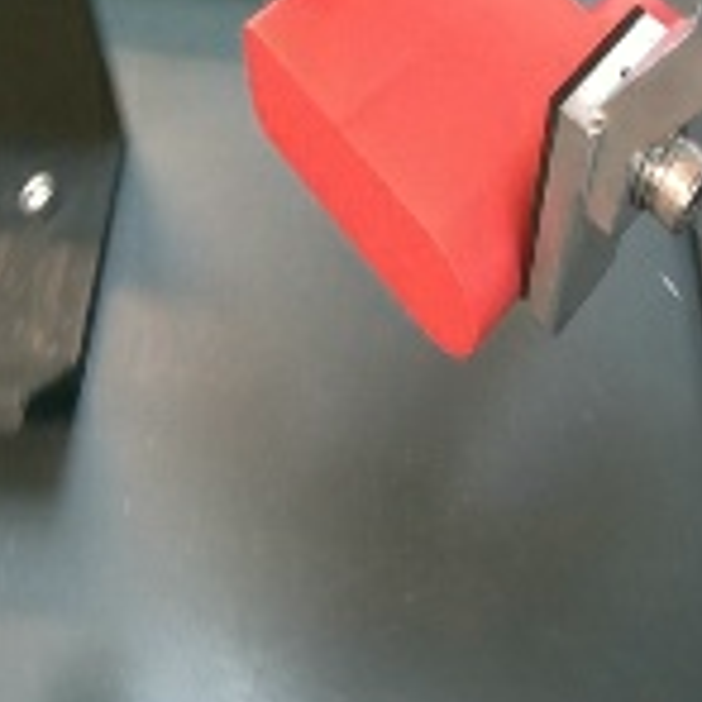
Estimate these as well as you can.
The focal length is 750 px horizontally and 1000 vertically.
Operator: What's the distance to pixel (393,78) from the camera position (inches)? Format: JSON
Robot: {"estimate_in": 5.6}
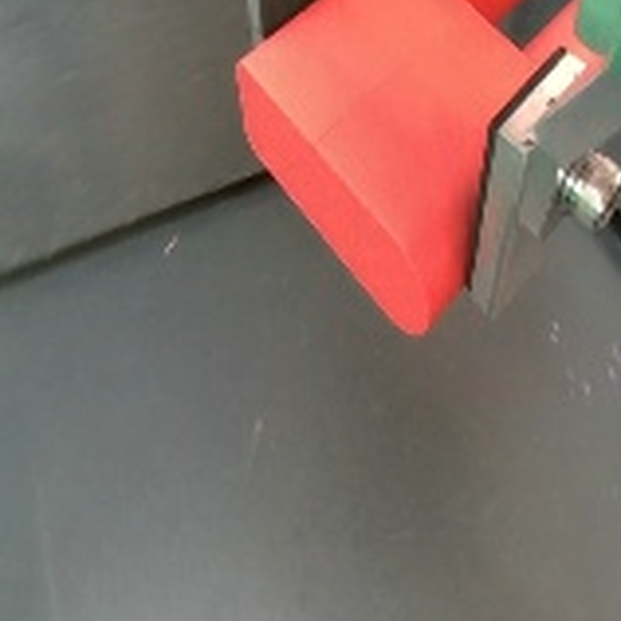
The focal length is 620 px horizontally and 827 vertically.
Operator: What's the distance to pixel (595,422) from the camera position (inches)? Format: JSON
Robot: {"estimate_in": 8.9}
